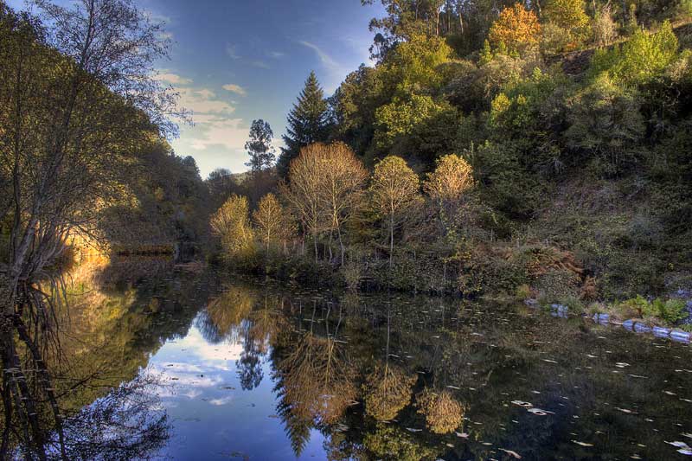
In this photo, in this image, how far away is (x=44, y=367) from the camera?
6703 millimetres

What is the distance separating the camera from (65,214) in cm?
1175

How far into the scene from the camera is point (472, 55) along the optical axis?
39.8 metres

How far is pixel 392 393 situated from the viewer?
6.29 m

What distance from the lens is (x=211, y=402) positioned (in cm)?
598

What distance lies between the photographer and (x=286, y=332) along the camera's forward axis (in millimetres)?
10672

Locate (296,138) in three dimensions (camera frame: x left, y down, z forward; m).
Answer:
(5.24, -9.66, 42.69)

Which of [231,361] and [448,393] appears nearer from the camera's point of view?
[448,393]

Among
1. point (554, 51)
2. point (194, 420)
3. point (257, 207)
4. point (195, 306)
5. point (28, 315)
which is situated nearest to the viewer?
point (194, 420)

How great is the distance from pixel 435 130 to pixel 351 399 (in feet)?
83.4

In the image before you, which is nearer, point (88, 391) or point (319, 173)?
point (88, 391)

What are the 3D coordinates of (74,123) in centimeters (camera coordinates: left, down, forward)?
(739, -292, 1104)

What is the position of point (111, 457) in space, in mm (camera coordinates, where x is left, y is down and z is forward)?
(2346, 2264, 4047)

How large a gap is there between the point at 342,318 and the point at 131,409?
8045mm

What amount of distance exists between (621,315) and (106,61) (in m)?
17.8

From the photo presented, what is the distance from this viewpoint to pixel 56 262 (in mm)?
27000

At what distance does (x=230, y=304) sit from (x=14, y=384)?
972 centimetres

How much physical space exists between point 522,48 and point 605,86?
16009 millimetres

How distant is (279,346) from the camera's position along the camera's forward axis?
924cm

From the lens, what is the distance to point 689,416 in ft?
18.5

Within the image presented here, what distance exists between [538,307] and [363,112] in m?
29.0

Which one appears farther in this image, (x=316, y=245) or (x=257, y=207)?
(x=257, y=207)

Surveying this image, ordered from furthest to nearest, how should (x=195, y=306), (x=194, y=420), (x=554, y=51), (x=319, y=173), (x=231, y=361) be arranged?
(x=554, y=51), (x=319, y=173), (x=195, y=306), (x=231, y=361), (x=194, y=420)
